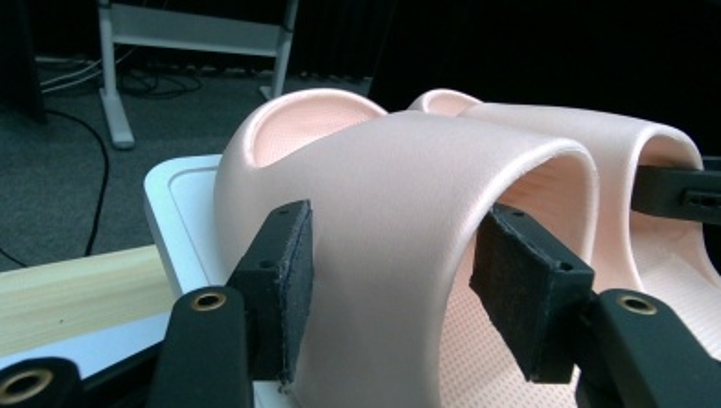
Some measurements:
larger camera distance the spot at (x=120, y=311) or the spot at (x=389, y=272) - The spot at (x=120, y=311).
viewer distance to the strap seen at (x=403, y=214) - 0.085 meters.
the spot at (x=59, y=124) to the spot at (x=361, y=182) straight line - 1.785 meters.
